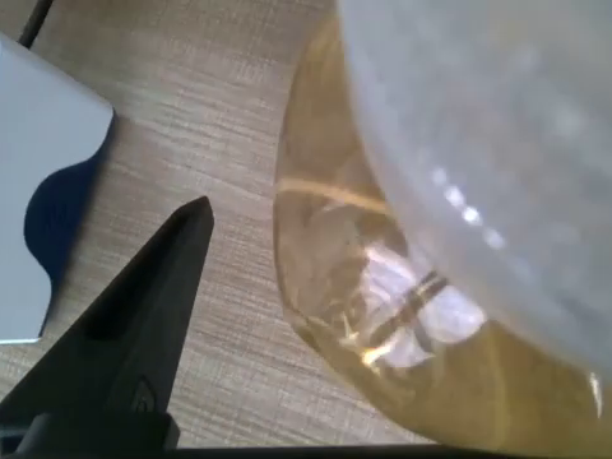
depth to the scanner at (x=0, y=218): 0.14 m
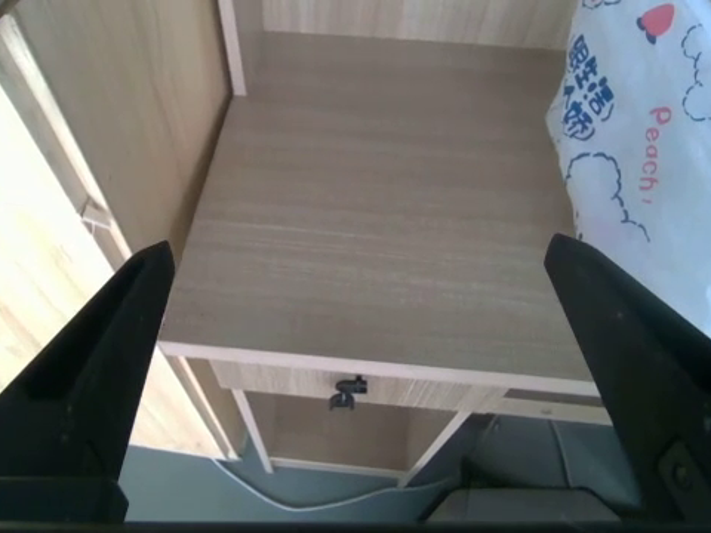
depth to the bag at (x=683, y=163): 0.39 m
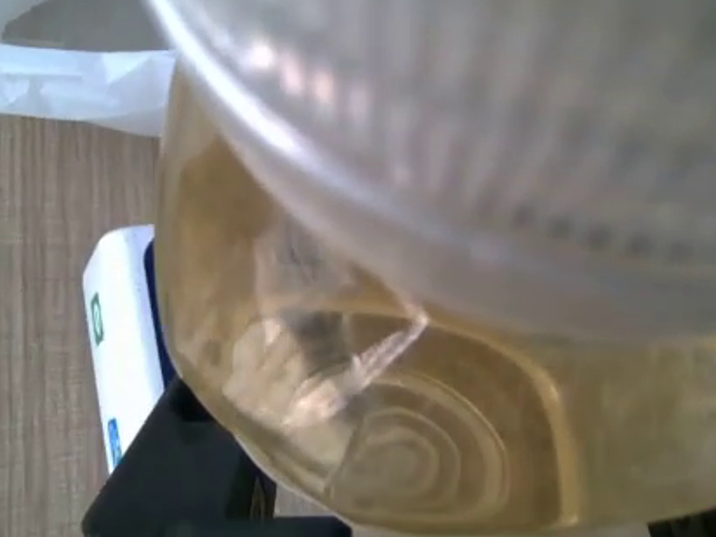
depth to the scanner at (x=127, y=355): 0.18 m
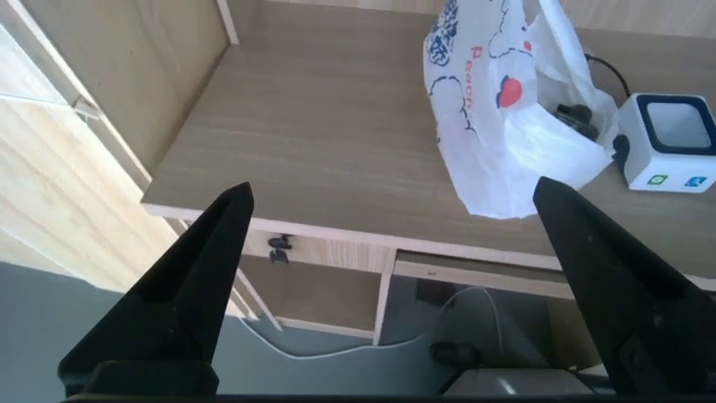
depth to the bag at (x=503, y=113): 0.35 m
